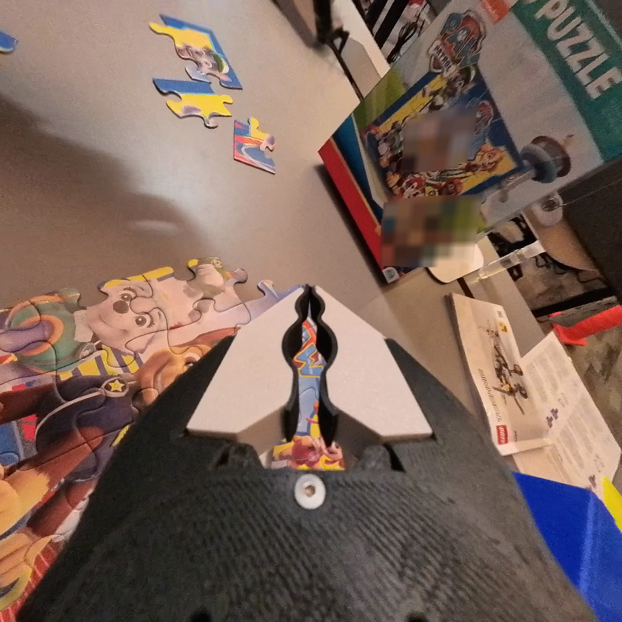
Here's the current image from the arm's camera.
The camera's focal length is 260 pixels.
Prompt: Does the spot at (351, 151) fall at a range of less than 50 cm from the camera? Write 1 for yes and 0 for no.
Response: 1

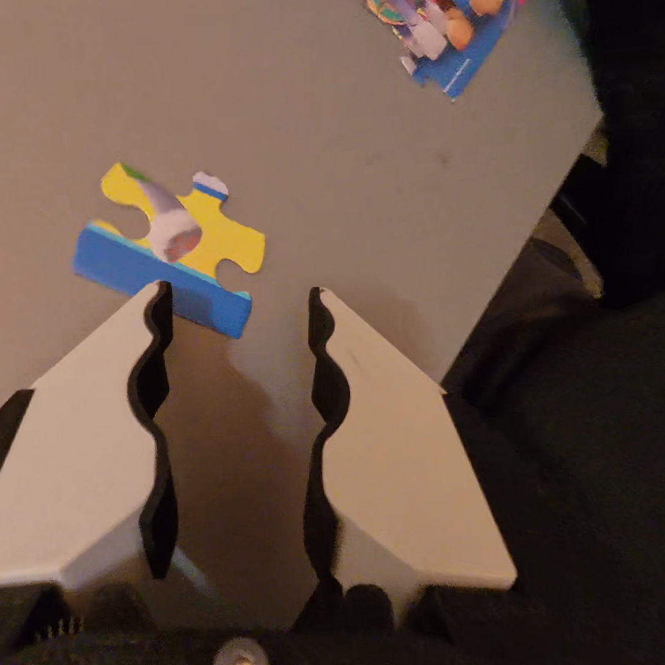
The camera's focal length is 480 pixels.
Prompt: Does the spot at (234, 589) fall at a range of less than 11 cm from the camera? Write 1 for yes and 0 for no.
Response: 0

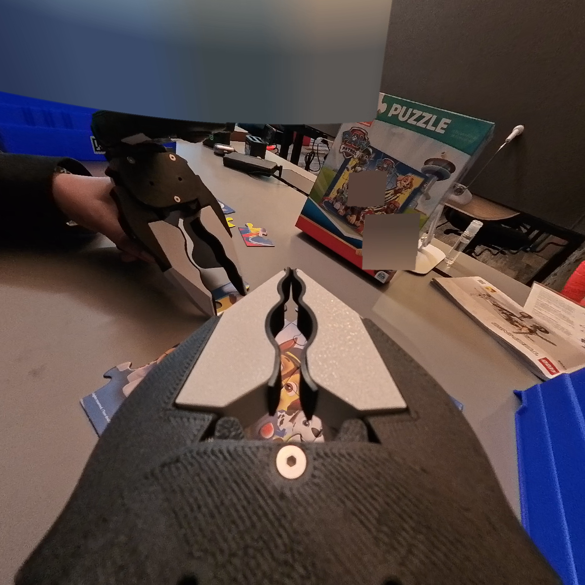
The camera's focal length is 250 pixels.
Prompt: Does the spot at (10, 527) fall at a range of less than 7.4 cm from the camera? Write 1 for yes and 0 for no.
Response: 0

